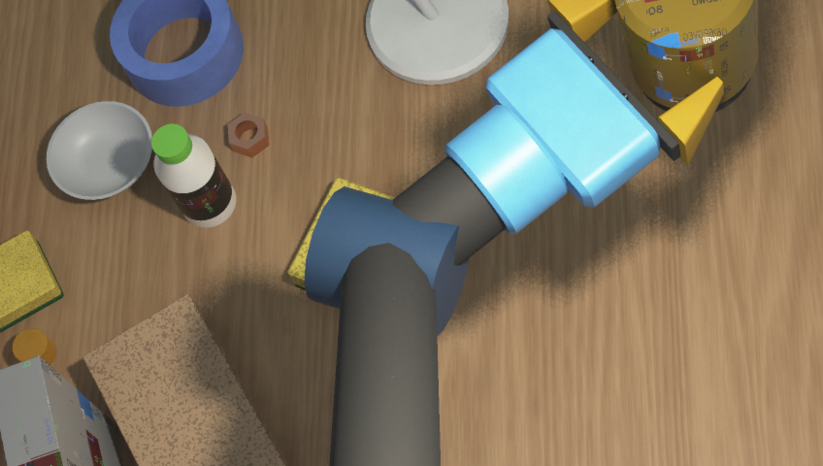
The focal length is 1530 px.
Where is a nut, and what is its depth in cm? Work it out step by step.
Location: (246, 125)
Edge pixels: (230, 147), (265, 122)
Apparent span = √((265 − 230)² + (147 − 122)²) = 43 px
Physical span ≈ 3.7 cm
Distance from the camera = focal length × physical span ÷ apparent span = 1530 × 3.7 ÷ 43 = 131.7 cm
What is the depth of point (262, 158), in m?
1.334
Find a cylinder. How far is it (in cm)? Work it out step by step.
Location: (33, 346)
Edge pixels: (13, 343), (55, 347)
Apparent span = √((55 − 13)² + (347 − 343)²) = 42 px
Physical span ≈ 3.5 cm
Distance from the camera = focal length × physical span ÷ apparent span = 1530 × 3.5 ÷ 42 = 127.5 cm
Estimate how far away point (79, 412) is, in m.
1.162
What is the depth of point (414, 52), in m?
1.334
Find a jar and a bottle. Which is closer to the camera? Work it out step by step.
Jar: pixel (689, 47), depth ≈ 89.9 cm
Bottle: pixel (192, 177), depth ≈ 123.8 cm
Comparison: 89.9 < 123.8
Closer to the camera: jar
